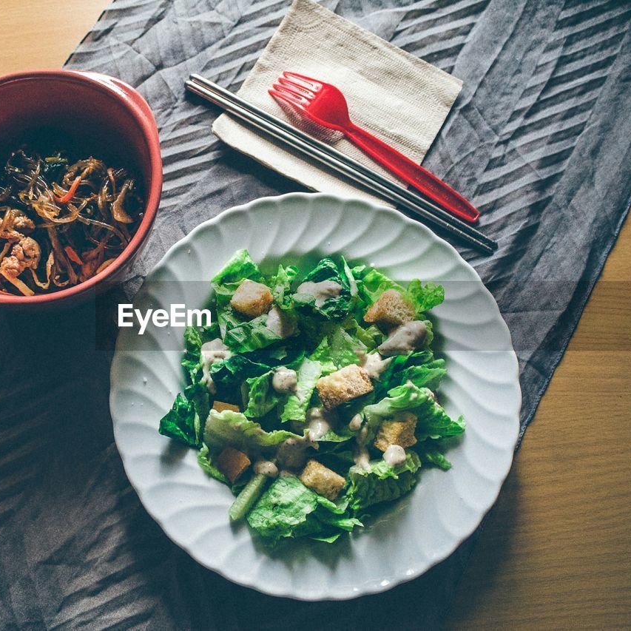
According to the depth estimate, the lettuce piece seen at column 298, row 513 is 42.8 cm from the camera.
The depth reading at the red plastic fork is 52.1 cm.
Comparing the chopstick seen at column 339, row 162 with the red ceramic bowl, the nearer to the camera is the red ceramic bowl.
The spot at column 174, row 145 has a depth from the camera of 51.8 cm.
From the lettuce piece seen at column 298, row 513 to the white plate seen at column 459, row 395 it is 12.5 cm.
